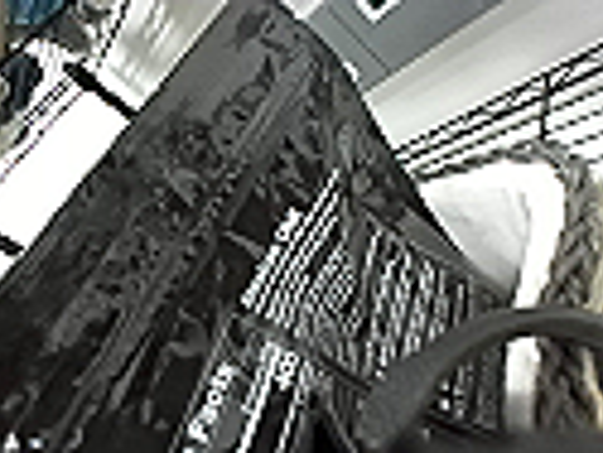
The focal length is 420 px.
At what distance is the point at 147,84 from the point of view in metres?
0.79

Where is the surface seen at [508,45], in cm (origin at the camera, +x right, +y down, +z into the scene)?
(24.7, -21.6, 52.0)

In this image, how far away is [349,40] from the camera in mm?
535

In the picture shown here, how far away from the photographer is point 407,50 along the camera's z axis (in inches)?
20.46

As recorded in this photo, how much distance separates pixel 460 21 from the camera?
47.8 centimetres

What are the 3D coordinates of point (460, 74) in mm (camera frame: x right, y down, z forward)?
(213, -205, 582)

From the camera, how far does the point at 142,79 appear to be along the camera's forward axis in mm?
786

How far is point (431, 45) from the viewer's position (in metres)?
0.51

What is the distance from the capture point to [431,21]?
482 millimetres

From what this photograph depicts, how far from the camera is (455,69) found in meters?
0.58

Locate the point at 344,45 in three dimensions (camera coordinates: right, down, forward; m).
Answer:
(0.054, -0.230, 0.541)

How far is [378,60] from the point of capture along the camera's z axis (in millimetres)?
543
